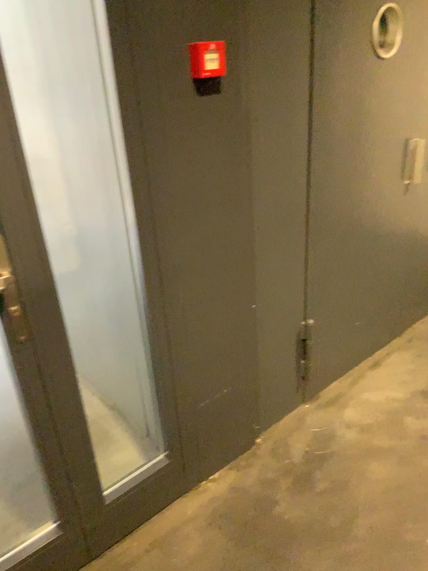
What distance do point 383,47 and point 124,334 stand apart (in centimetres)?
156

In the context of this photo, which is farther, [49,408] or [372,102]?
[372,102]

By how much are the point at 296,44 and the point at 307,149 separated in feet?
1.20

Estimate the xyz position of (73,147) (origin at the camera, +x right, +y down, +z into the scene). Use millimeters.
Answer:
(-492, -466, 1670)

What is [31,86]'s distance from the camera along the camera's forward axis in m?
1.78

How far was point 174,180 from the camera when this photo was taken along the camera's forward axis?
137cm

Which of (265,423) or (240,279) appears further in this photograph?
(265,423)

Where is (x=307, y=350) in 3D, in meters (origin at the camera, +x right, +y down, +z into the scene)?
(0.44, 0.33, 2.18)

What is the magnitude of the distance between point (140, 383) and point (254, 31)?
1.29m

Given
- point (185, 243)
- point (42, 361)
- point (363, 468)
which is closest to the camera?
point (42, 361)

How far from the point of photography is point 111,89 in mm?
1171

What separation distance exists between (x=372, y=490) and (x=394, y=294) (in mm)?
1198

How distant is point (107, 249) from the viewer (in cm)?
173

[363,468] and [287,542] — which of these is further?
[363,468]

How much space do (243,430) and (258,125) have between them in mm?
1216

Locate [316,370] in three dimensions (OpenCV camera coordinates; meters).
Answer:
(0.50, 0.44, 2.28)

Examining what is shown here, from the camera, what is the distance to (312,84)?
1691mm

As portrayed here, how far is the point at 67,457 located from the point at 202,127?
41.5 inches

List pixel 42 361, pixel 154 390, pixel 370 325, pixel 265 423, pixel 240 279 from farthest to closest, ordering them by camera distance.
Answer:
pixel 370 325, pixel 265 423, pixel 240 279, pixel 154 390, pixel 42 361

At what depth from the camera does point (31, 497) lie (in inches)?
72.5

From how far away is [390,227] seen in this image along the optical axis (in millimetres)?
2379

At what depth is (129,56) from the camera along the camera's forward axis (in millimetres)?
1176

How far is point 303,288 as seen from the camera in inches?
79.3
